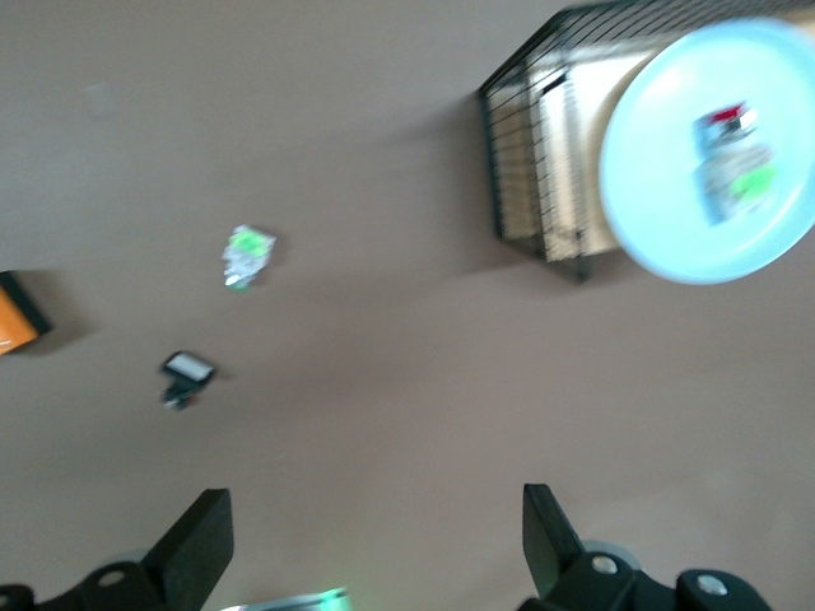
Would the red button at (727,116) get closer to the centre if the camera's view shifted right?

Yes

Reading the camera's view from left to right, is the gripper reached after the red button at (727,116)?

No

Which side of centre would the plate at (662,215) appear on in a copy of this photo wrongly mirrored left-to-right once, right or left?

Left

